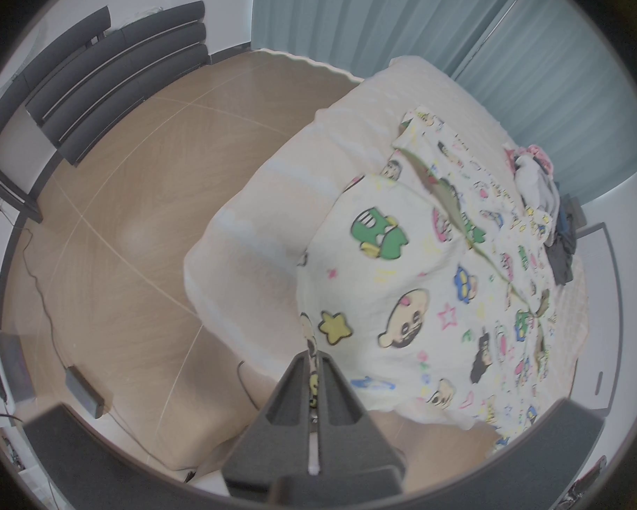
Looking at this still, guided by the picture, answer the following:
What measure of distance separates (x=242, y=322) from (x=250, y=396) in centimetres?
50.3

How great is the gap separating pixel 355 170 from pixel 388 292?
125 millimetres

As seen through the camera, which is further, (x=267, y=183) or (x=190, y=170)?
(x=190, y=170)

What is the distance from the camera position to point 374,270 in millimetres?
114

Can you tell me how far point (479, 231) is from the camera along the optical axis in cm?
18.8

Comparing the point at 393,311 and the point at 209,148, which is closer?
the point at 393,311

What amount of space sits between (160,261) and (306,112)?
3.112 ft

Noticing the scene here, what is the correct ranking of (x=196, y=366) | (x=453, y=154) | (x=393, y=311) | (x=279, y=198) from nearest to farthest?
(x=393, y=311), (x=279, y=198), (x=453, y=154), (x=196, y=366)

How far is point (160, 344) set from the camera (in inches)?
15.97

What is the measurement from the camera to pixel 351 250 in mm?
118

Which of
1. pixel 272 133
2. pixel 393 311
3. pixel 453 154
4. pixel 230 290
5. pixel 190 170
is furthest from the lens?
pixel 272 133

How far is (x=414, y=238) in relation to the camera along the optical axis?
0.433 feet

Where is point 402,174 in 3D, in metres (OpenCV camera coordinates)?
(0.088, -0.084, 0.171)

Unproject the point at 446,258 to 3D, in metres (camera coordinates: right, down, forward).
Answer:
(0.109, 0.003, 0.136)

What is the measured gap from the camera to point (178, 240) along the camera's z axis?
1.658ft

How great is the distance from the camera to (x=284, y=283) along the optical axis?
0.128 m

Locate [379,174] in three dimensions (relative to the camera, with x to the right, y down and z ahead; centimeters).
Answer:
(6.2, -8.1, 16.9)

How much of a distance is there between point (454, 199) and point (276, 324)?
0.230 meters

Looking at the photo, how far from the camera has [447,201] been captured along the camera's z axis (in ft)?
0.593

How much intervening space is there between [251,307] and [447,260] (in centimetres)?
16.4

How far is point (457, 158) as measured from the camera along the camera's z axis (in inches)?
9.95

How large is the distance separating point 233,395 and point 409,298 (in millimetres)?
585

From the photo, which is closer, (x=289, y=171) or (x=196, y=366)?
(x=289, y=171)
